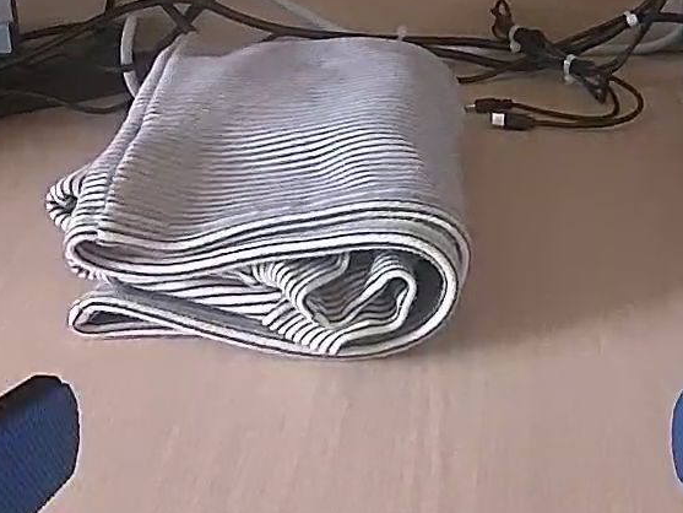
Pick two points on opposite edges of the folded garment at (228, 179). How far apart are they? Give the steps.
True size ≈ 15.5 cm
Edges: (80, 168), (465, 198)
Size in the image = √((465 - 80)² + (198 - 168)²) = 386 px
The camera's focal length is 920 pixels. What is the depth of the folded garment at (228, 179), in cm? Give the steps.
Depth = focal length · true size / size in the image = 920 · 15.5 / 386 = 36.9 cm
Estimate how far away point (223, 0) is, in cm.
58.9
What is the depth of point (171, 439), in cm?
30.3
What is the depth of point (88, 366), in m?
0.343
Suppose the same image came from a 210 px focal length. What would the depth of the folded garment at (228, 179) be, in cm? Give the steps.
Depth = focal length · true size / size in the image = 210 · 15.5 / 386 = 8.4 cm
